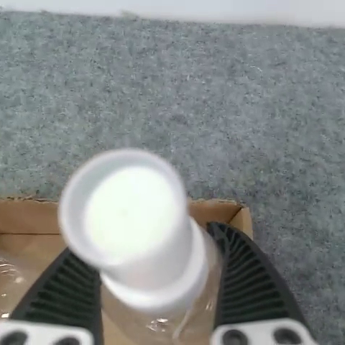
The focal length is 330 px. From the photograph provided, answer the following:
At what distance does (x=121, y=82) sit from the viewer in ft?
1.114

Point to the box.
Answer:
(8, 216)

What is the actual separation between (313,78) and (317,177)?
108 mm

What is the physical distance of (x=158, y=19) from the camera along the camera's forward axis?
0.352m

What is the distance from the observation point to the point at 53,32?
0.361 metres

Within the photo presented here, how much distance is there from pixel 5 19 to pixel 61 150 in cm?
17.7

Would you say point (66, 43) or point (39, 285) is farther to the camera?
point (66, 43)

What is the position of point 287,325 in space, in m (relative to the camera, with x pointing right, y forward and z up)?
(0.027, 0.076, -0.035)

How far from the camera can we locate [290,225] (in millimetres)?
271

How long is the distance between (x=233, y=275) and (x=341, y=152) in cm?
24.3

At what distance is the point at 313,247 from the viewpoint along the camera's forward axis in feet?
0.861

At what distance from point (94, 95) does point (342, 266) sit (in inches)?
10.81

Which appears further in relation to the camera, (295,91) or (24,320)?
(295,91)

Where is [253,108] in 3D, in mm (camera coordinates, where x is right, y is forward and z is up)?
(81, 326, 63)

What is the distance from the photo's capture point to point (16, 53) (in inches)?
13.88

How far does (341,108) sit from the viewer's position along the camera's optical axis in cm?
31.5

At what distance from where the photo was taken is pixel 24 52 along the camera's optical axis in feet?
1.159
